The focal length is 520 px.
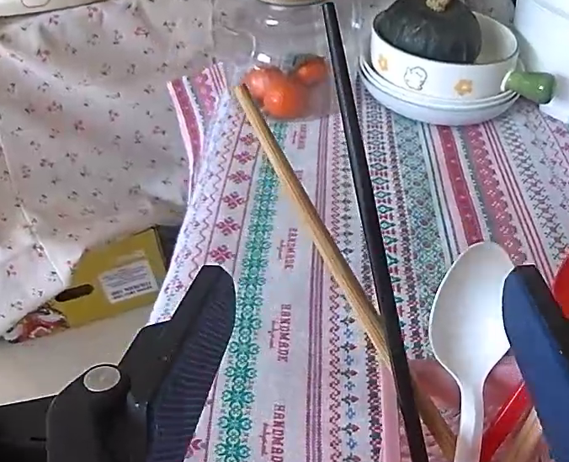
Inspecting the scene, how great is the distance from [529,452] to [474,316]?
6.7 cm

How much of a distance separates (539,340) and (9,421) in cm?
9.8

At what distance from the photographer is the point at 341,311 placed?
1.113ft

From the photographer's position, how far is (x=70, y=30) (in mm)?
535

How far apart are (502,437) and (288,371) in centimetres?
14.8

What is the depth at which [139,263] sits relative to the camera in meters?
0.692

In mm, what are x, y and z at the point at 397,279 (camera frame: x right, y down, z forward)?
(78, 35, 355)

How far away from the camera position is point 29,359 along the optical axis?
67.2 centimetres

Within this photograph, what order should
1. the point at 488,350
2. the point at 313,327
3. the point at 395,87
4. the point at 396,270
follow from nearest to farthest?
1. the point at 488,350
2. the point at 313,327
3. the point at 396,270
4. the point at 395,87

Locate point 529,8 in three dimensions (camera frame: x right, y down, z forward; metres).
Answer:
(0.255, -0.230, 0.461)

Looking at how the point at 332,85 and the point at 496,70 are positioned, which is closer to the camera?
the point at 496,70

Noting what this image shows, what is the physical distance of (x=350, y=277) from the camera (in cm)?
17.6

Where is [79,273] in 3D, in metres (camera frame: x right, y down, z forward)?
(-0.277, 0.065, 0.660)

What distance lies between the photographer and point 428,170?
0.440 metres

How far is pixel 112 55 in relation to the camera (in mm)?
575

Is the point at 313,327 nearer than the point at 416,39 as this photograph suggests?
Yes

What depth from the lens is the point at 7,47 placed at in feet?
1.673

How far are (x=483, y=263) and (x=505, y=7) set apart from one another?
2.246 ft

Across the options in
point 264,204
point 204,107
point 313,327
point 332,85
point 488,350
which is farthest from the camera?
point 204,107

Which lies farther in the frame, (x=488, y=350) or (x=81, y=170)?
(x=81, y=170)

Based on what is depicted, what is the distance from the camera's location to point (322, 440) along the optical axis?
274 mm

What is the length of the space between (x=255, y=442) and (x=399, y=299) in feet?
0.450

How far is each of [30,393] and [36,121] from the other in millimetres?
362
